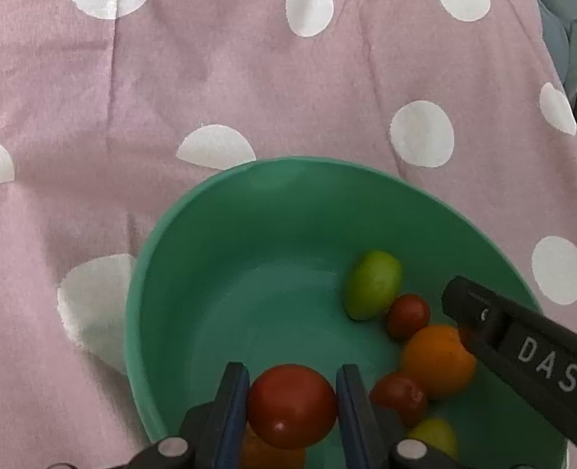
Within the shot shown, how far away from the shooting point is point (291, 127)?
0.343m

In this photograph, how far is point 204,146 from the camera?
1.028ft

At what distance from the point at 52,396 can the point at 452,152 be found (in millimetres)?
367

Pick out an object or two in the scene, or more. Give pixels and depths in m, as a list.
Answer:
- green bowl [195,271]: 0.178 m
- red tomato [292,404]: 0.100 m

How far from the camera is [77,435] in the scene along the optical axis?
0.139 meters

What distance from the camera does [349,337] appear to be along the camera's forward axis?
225 millimetres

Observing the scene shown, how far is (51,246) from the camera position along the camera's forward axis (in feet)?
0.574

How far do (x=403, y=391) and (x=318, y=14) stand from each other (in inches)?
13.60

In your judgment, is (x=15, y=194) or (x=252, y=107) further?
(x=252, y=107)

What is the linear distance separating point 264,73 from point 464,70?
20.2 centimetres

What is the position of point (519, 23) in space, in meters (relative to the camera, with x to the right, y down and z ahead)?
(0.280, -0.272, 0.360)

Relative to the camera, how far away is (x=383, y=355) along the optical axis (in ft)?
0.725

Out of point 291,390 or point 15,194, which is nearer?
point 291,390

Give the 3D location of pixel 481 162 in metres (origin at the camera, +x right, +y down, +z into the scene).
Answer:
(0.186, -0.075, 0.338)

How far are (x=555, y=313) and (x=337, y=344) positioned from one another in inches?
9.37

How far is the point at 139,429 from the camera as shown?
5.07 inches

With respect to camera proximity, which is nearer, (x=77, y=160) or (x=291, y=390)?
(x=291, y=390)

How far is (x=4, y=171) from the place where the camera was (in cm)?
23.3
